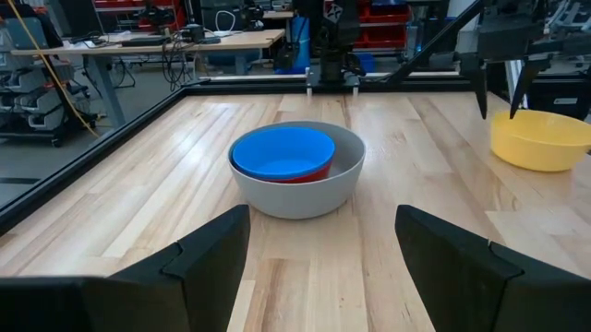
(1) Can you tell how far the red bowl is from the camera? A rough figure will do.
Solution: 33 centimeters.
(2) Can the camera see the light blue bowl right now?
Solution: Yes.
